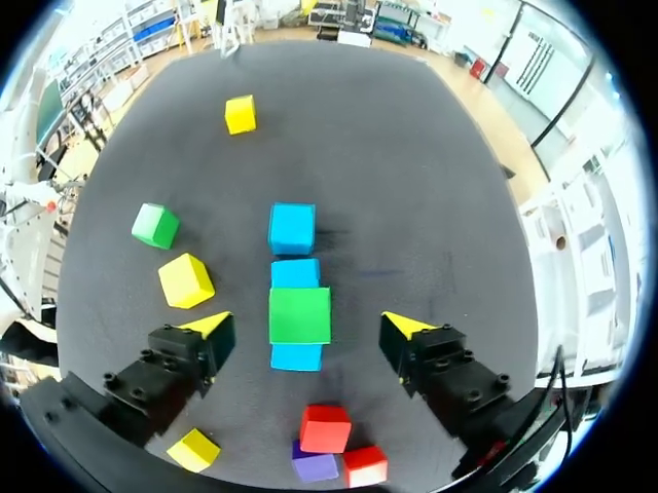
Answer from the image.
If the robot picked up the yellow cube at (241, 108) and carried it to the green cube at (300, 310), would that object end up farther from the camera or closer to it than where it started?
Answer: closer
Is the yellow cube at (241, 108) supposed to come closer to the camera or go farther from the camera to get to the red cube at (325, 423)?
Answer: closer
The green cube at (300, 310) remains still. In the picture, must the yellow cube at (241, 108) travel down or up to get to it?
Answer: down
